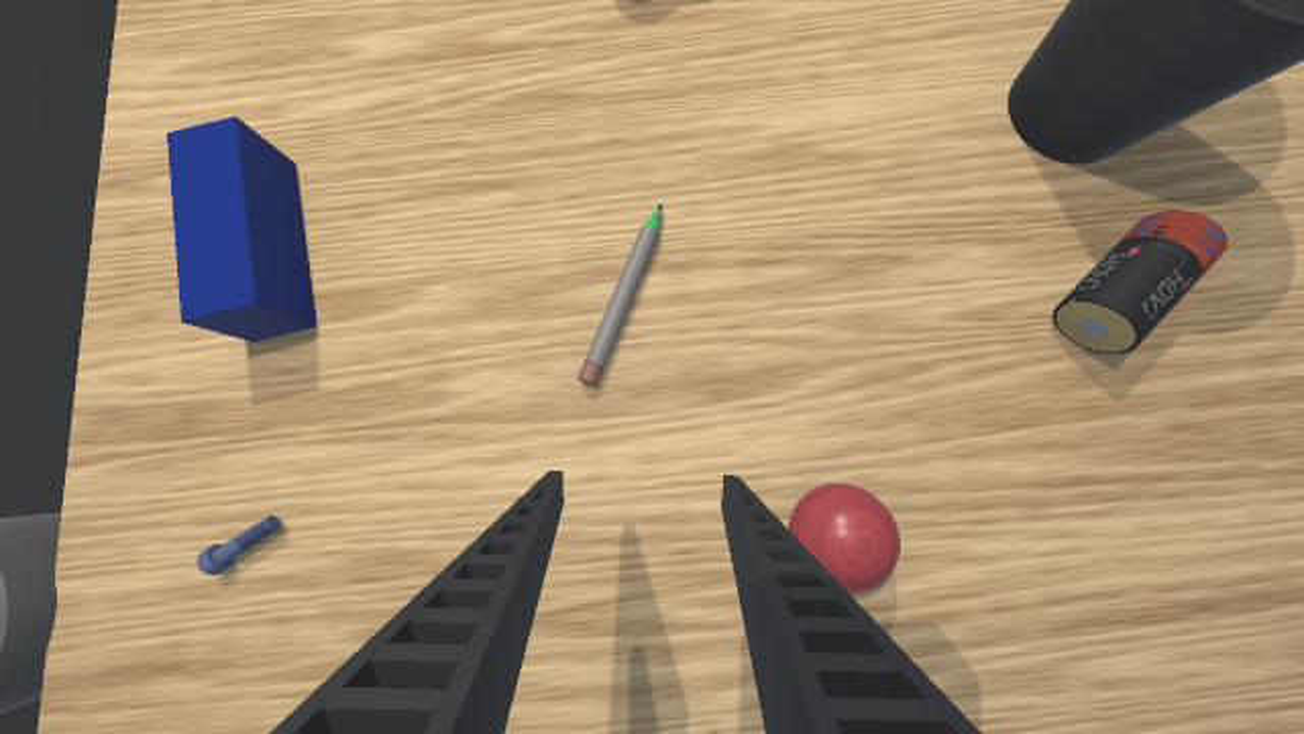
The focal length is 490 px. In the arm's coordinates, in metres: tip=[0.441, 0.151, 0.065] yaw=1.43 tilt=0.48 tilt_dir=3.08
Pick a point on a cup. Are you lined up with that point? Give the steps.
Cup: pixel (1146, 70)
Where the gripper would land: (650, 477)
Offset right in the image ≈ 0.190 m
Offset up in the image ≈ 0.163 m
Image right, in the arm's axes = (cos(yaw), sin(yaw)) = (cos(1.43), sin(1.43)) = (0.140, 0.990)
Image up, in the arm's axes = (-sin(yaw), cos(yaw)) = (-0.990, 0.140)
Move = offset right × image right + offset up × image up = 0.190 × (0.140, 0.990) + 0.163 × (-0.990, 0.140) = (-0.135, 0.211) m
Target = tip + move = (0.441, 0.151) + (-0.135, 0.211) = (0.306, 0.362) m
Length of the move = √((-0.135)² + 0.211²) = 0.250 m
Lined up (within 0.02 m)? 0.250 ≥ 0.02, so no
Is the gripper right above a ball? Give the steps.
Ball: pixel (848, 535)
Where the gripper would land: (650, 477)
Offset right in the image ≈ 0.075 m
Offset up in the image ≈ -0.017 m
Image right, in the arm's axes = (cos(yaw), sin(yaw)) = (cos(1.43), sin(1.43)) = (0.140, 0.990)
Image up, in the arm's axes = (-sin(yaw), cos(yaw)) = (-0.990, 0.140)
Move = offset right × image right + offset up × image up = 0.075 × (0.140, 0.990) + (-0.017) × (-0.990, 0.140) = (0.027, 0.072) m
Target = tip + move = (0.441, 0.151) + (0.027, 0.072) = (0.468, 0.223) m
Length of the move = √(0.027² + 0.072²) = 0.077 m
Lined up (within 0.02 m)? 0.077 ≥ 0.02, so no
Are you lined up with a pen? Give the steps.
Pen: pixel (620, 300)
Where the gripper would land: (650, 477)
Offset right in the image ≈ -0.017 m
Offset up in the image ≈ 0.082 m
Image right, in the arm's axes = (cos(yaw), sin(yaw)) = (cos(1.43), sin(1.43)) = (0.140, 0.990)
Image up, in the arm's axes = (-sin(yaw), cos(yaw)) = (-0.990, 0.140)
Move = offset right × image right + offset up × image up = -0.017 × (0.140, 0.990) + 0.082 × (-0.990, 0.140) = (-0.084, -0.005) m
Target = tip + move = (0.441, 0.151) + (-0.084, -0.005) = (0.357, 0.146) m
Length of the move = √((-0.084)² + (-0.005)²) = 0.084 m
Lined up (within 0.02 m)? 0.084 ≥ 0.02, so no
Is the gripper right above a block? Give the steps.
Block: pixel (239, 233)
Where the gripper would land: (650, 477)
Offset right in the image ≈ -0.182 m
Offset up in the image ≈ 0.099 m
Image right, in the arm's axes = (cos(yaw), sin(yaw)) = (cos(1.43), sin(1.43)) = (0.140, 0.990)
Image up, in the arm's axes = (-sin(yaw), cos(yaw)) = (-0.990, 0.140)
Move = offset right × image right + offset up × image up = -0.182 × (0.140, 0.990) + 0.099 × (-0.990, 0.140) = (-0.123, -0.166) m
Target = tip + move = (0.441, 0.151) + (-0.123, -0.166) = (0.318, -0.015) m
Length of the move = √((-0.123)² + (-0.166)²) = 0.207 m
Lined up (within 0.02 m)? 0.207 ≥ 0.02, so no
